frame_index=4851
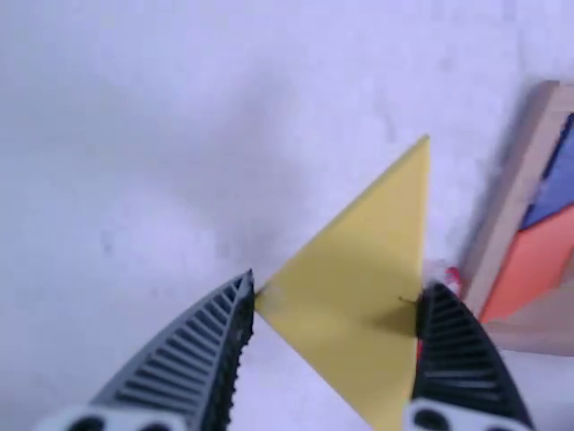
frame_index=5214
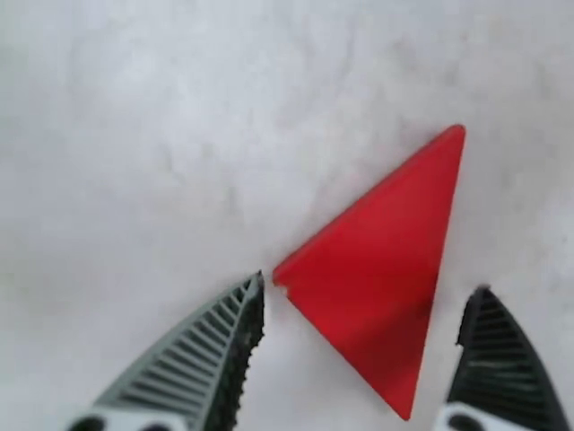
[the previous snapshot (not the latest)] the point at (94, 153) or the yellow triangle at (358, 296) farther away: The point at (94, 153).
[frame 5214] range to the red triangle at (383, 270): 12 cm.
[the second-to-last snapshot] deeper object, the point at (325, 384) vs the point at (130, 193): The point at (325, 384).
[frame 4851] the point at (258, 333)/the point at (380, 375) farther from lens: The point at (258, 333).
